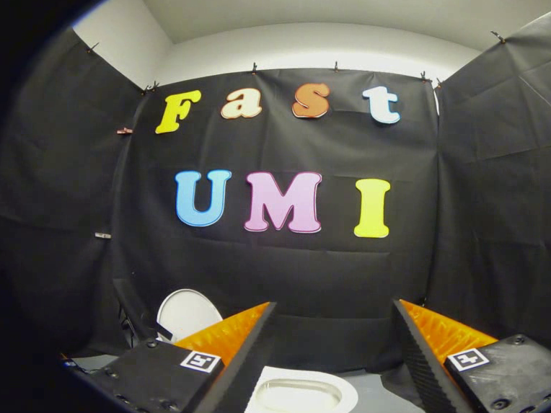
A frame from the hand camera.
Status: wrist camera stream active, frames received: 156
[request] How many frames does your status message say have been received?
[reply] The status message says 156 frames have been received.
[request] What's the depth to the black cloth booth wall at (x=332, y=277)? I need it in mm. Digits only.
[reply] 1027
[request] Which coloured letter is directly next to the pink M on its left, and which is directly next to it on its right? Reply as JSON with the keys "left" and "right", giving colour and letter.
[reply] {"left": "blue U", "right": "yellow I"}
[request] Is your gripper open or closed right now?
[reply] My gripper is open.
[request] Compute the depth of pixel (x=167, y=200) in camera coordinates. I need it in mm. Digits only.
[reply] 1255
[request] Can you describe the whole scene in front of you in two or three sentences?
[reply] Black cloth hangs around a work area, with large colourful letters fixed to the cloth at the back. Two dark jaws with orange inner parts and square black-and-white markers reach in from the lower edges. Low down there are a round white object and a white, tray-like object with a recess.
